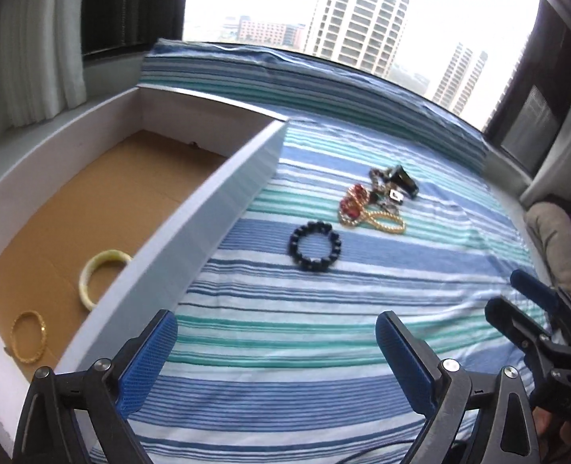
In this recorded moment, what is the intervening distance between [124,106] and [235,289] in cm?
38.8

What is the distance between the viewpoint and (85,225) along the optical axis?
0.26 meters

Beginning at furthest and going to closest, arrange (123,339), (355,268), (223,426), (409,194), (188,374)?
1. (409,194)
2. (355,268)
3. (188,374)
4. (223,426)
5. (123,339)

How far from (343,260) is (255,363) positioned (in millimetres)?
173

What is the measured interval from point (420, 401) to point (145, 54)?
82.9 centimetres

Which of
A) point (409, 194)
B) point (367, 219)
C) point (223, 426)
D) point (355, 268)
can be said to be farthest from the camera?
point (409, 194)

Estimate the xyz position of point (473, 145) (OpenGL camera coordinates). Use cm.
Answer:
(69.6, 32.5, -67.1)

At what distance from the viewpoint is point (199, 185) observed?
1.130 ft

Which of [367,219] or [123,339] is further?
[367,219]

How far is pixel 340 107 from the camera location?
613 mm

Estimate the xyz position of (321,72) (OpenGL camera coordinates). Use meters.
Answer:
(0.101, 0.428, -0.555)

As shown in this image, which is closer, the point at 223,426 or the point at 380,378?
the point at 223,426

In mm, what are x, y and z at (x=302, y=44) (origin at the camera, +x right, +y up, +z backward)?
(62, 605, -625)

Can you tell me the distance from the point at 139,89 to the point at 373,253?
498 mm

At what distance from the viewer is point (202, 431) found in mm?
158

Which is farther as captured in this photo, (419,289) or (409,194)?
(409,194)

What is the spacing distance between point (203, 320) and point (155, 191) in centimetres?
20.5

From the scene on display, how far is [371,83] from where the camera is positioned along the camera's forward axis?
0.59 m

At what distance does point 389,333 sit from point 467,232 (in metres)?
0.50

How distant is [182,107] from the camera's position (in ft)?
1.17

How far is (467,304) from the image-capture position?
31.5 centimetres

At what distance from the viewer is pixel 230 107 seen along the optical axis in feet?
1.08

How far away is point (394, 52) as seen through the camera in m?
0.62
